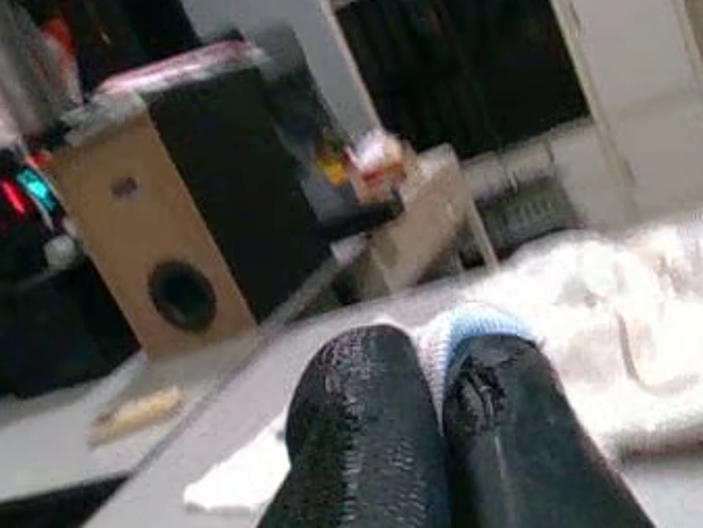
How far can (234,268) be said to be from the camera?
1143mm

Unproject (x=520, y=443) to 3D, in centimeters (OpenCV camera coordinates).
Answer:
(1.4, 1.5, 7.0)

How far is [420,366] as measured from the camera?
3.34 inches

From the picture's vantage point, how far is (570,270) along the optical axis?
1.985 feet

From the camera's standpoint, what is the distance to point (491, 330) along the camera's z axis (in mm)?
88

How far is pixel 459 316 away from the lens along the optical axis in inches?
3.60

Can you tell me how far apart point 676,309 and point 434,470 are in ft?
1.73

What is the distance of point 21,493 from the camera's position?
3.099ft

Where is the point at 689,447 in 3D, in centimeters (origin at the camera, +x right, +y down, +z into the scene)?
(20.3, 11.1, 50.3)

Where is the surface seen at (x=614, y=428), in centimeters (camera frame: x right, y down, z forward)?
(16.0, 10.1, 51.1)

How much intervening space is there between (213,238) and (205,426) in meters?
0.31

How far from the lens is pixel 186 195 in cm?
112.6

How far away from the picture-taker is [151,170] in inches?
45.11

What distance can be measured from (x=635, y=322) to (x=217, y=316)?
2.375 ft

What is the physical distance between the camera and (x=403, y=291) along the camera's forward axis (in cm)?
142.0

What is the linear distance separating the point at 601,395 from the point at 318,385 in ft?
1.60

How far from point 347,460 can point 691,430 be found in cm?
47.1
